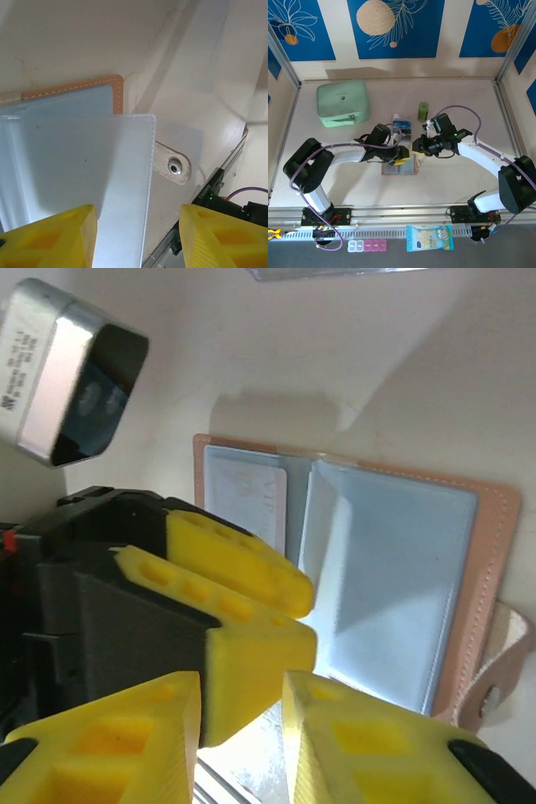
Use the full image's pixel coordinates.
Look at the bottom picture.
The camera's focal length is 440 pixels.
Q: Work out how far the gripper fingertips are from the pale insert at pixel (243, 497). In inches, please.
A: Something like 5.4 inches.
